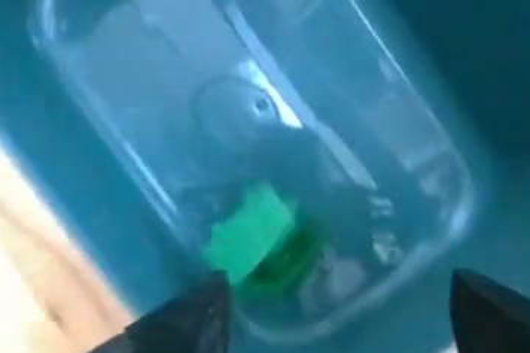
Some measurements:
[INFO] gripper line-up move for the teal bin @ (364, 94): 19 mm to the right, then 32 mm up
